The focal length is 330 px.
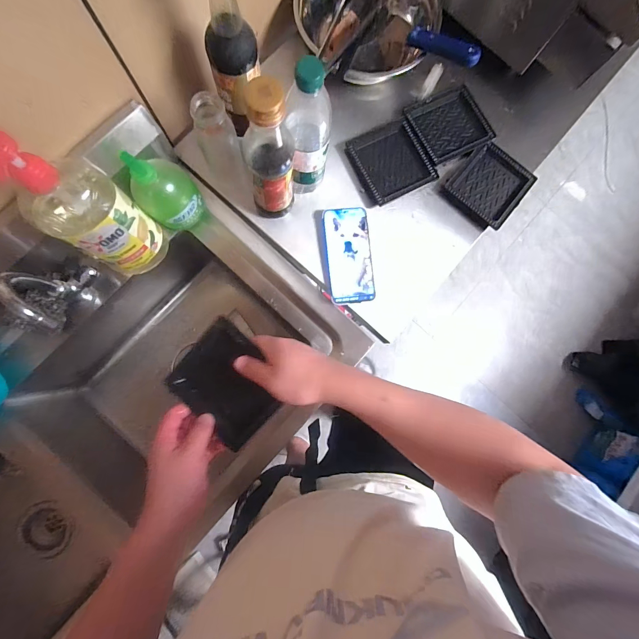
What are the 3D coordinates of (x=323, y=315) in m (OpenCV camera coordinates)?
(0.006, -0.007, 0.585)

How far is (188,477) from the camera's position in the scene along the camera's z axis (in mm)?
381

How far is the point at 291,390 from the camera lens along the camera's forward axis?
1.204ft

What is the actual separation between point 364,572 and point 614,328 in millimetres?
2009

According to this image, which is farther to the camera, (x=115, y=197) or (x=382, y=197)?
(x=382, y=197)

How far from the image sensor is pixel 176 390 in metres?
0.443

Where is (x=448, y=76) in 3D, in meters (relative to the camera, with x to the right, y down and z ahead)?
(0.256, -0.484, 0.658)

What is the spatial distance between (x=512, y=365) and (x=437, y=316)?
1.523ft

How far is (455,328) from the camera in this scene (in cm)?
162.5

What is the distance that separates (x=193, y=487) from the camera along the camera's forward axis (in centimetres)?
38.4

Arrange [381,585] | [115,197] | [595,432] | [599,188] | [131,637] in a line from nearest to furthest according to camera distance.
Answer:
[381,585], [131,637], [115,197], [595,432], [599,188]

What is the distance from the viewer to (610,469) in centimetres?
145.6

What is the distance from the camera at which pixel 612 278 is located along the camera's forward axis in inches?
68.82

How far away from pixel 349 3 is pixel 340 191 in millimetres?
354

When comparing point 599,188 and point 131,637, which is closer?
point 131,637

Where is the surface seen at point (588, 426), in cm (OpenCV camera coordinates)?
(125.0, 49.5, 153.8)

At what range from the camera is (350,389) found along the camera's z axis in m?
0.362

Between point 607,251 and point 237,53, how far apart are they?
2.109 metres

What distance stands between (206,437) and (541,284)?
6.007 ft

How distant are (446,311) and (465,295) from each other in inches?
5.16

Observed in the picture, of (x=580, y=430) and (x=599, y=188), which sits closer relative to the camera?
(x=580, y=430)

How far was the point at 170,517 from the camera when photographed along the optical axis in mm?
361

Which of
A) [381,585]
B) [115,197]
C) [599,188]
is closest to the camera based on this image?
[381,585]
